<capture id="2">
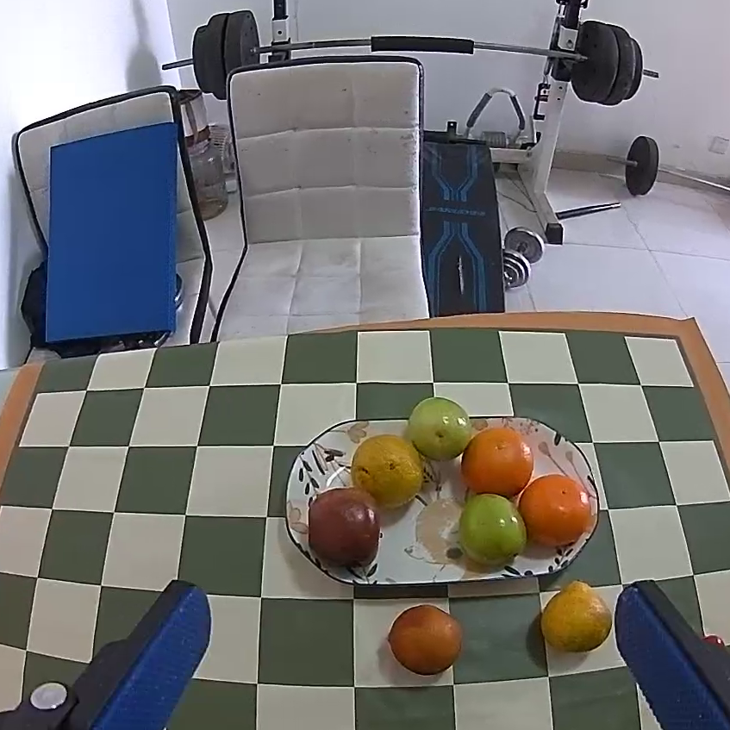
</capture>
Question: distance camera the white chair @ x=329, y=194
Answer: ~42.1 inches

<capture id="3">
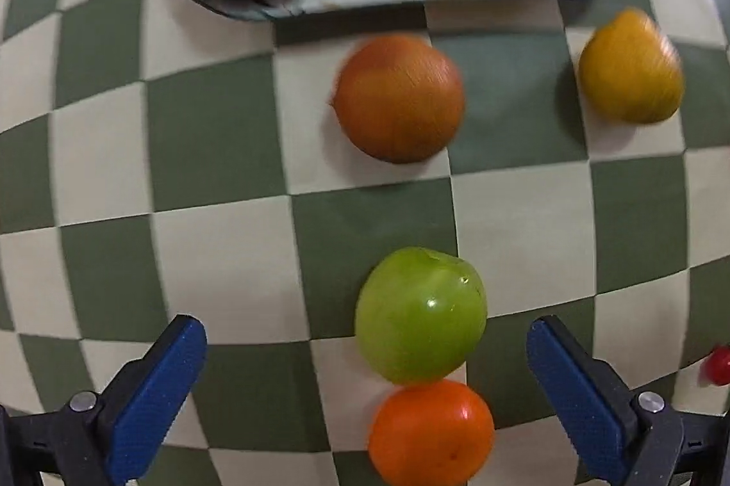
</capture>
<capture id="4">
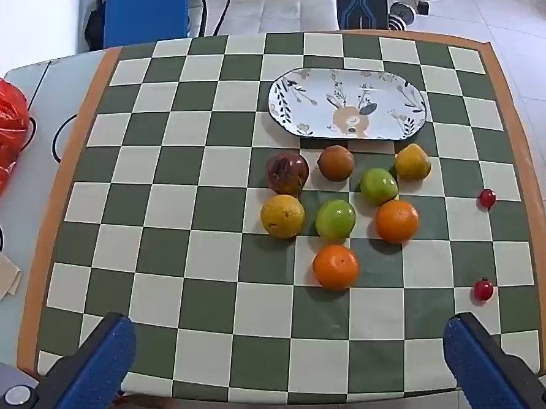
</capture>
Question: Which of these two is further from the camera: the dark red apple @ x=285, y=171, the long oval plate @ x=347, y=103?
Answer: the long oval plate

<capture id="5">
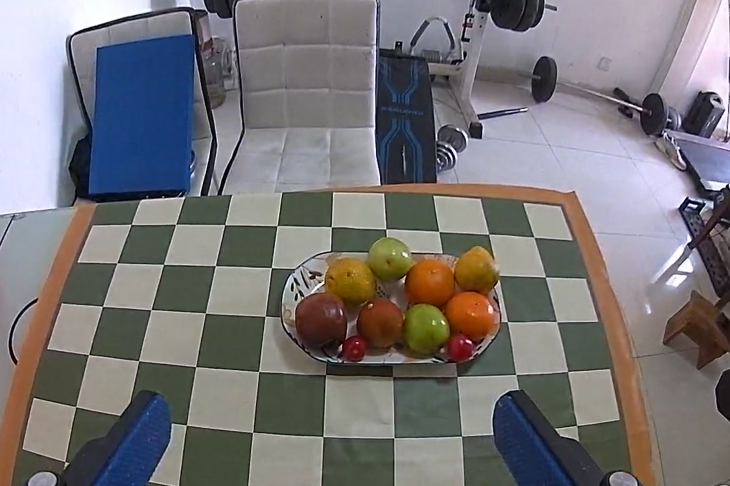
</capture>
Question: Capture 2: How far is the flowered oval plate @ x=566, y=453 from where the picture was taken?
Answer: ~19.3 inches

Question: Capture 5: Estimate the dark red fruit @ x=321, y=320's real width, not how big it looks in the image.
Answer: ~2.3 inches

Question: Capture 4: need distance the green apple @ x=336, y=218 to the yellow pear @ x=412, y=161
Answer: ~6.1 inches

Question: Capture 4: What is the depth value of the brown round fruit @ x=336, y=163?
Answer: ~21.8 inches

